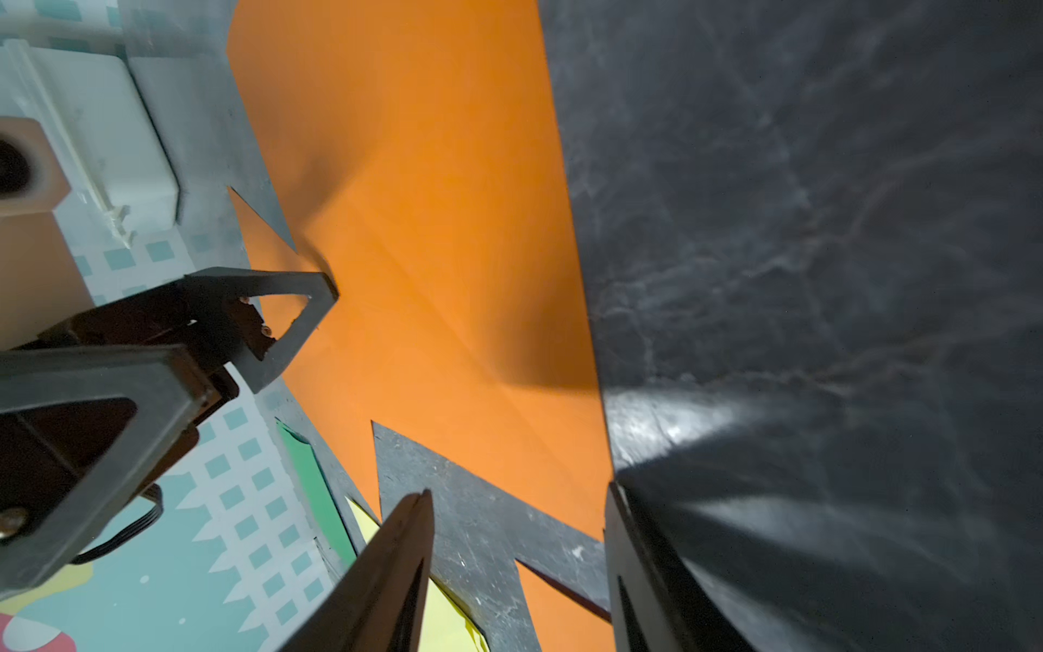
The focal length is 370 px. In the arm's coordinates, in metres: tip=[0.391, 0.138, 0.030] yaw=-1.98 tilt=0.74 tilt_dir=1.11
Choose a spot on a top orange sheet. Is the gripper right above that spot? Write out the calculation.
Top orange sheet: at (400, 107)
Spot straight below the gripper: (563, 473)
Error right in the image: about -0.059 m
Error up in the image: about 0.092 m
Image right, in the arm's axes = (cos(yaw), sin(yaw)) = (cos(-1.98), sin(-1.98)) = (-0.398, -0.917)
Image up, in the arm's axes = (-sin(yaw), cos(yaw)) = (0.917, -0.398)
Move = error right * image right + error up * image up = -0.059 * (-0.398, -0.917) + 0.092 * (0.917, -0.398) = (0.108, 0.017) m
Target = tip + move = (0.391, 0.138) + (0.108, 0.017) = (0.499, 0.155) m
Distance to move = sqrt(0.108^2 + 0.017^2) = 0.109 m
Lined up (within 0.02 m)? 0.109 >= 0.02, so no
